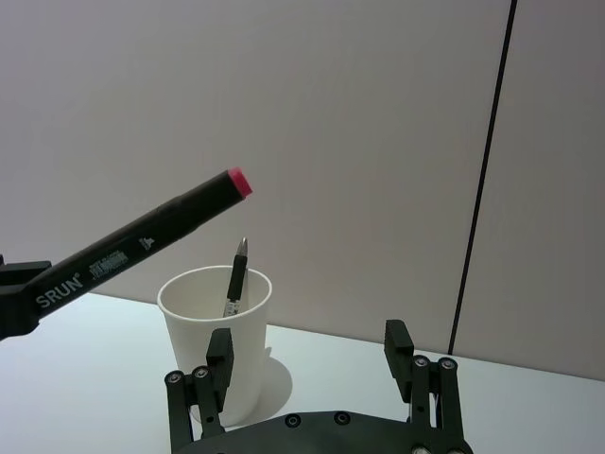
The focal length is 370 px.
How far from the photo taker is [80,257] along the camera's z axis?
0.154 metres

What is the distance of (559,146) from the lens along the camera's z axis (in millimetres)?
308

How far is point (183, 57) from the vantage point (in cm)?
37.0

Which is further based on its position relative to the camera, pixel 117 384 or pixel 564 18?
pixel 117 384

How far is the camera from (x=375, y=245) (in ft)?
1.255

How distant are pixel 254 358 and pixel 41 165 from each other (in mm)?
380

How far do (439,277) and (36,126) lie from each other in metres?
0.493

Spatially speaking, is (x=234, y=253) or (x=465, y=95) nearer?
(x=465, y=95)

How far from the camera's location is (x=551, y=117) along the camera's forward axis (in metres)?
0.303

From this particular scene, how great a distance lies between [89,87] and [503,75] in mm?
415

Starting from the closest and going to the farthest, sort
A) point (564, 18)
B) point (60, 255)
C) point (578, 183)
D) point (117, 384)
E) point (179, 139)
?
point (564, 18) → point (578, 183) → point (117, 384) → point (179, 139) → point (60, 255)

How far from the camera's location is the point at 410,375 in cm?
14.0

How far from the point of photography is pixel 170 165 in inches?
16.35

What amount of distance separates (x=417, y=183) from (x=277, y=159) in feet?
0.458

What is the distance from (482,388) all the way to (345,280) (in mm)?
165

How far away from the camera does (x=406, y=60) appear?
1.047 feet

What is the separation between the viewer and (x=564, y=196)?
318 millimetres

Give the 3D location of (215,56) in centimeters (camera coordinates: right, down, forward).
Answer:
(-8.3, -16.7, 36.2)

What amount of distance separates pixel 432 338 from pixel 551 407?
11.5 cm

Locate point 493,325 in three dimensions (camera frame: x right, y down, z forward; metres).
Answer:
(0.196, 0.100, 0.375)

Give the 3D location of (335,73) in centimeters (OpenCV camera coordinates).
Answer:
(3.2, -14.0, 33.8)

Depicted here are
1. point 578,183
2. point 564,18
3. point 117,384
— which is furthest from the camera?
point 117,384

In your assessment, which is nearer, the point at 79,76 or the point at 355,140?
the point at 355,140
